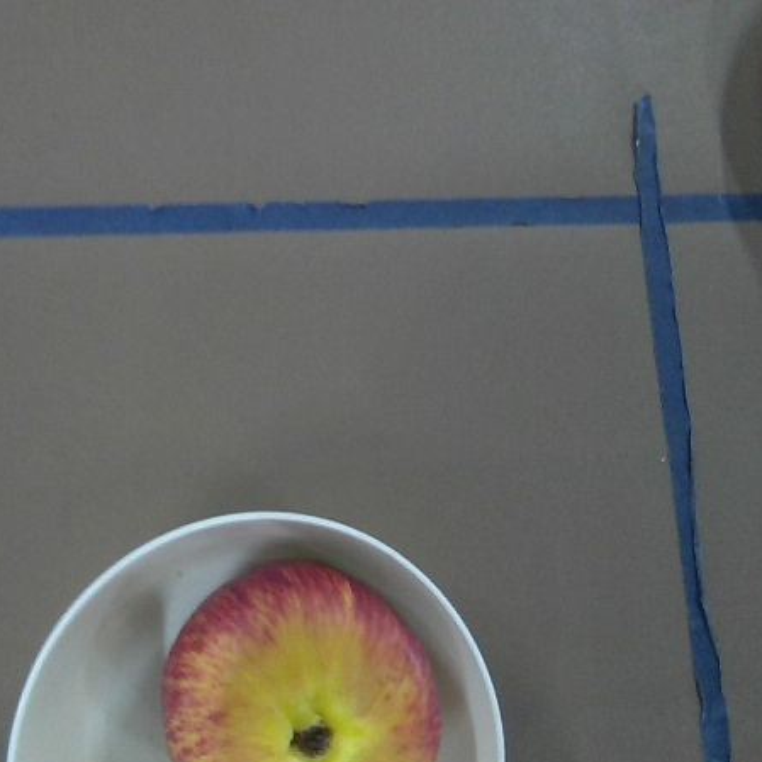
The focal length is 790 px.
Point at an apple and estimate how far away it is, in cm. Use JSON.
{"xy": [301, 700], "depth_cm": 20.6}
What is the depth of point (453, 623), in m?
0.213
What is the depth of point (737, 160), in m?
0.274
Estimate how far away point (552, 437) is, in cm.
25.6
